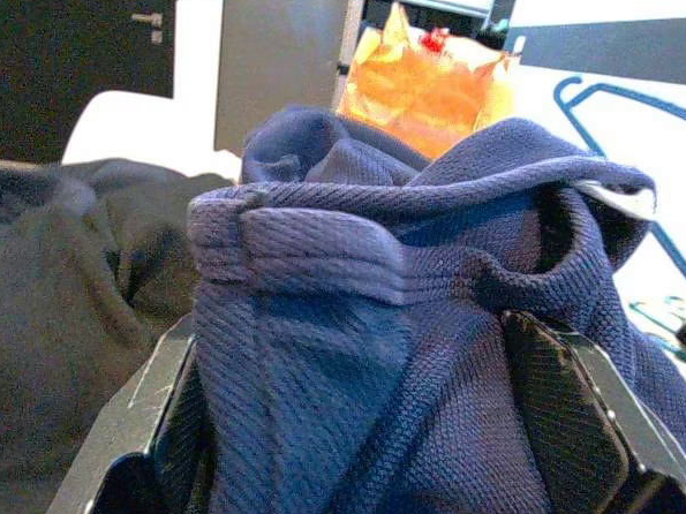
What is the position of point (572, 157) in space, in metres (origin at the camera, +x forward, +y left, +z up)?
(0.105, -0.051, 0.022)

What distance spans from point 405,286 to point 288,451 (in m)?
0.038

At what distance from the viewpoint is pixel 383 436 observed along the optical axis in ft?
0.259

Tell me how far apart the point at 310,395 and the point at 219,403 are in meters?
0.013

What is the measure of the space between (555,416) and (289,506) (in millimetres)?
49

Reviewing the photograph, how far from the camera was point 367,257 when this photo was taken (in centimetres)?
7.8

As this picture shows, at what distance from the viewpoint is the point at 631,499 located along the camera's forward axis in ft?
0.214

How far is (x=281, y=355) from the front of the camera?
0.069 metres

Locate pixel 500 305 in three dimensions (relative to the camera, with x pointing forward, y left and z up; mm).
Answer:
(101, -34, -11)

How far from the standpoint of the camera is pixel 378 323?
0.263ft

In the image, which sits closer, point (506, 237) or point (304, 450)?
point (304, 450)

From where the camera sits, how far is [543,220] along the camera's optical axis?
0.345 ft

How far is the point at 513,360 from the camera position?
98 millimetres

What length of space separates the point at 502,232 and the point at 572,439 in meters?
0.044

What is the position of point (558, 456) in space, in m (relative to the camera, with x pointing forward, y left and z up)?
(0.081, -0.037, -0.035)

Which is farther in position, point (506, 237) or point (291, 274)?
point (506, 237)

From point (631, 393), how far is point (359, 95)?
0.325 m

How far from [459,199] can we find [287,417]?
54 mm

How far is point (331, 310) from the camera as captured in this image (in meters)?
0.074

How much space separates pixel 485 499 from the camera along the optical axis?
8.0 cm

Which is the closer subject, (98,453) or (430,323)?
(98,453)
